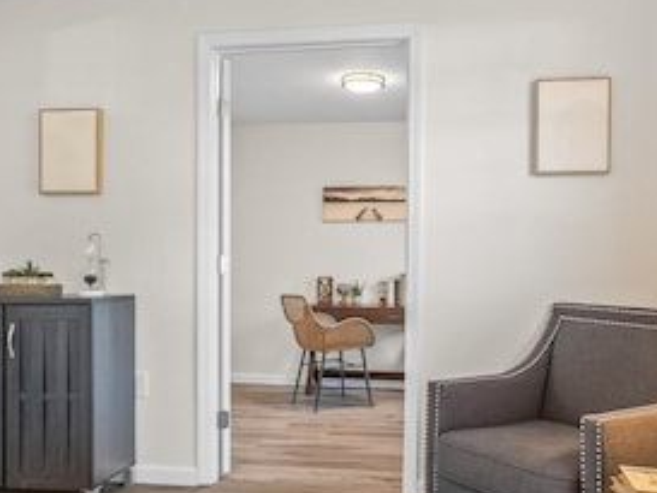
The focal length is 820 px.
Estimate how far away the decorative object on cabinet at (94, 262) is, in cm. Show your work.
Edges: (97, 232), (94, 292)
Actual span ≈ 28.4 cm
Span in the image = sqrt((97 - 94)^2 + (292 - 232)^2) = 60 px
Depth = focal length * actual span / span in the image = 820 * 28.4 / 60 = 388.1 cm
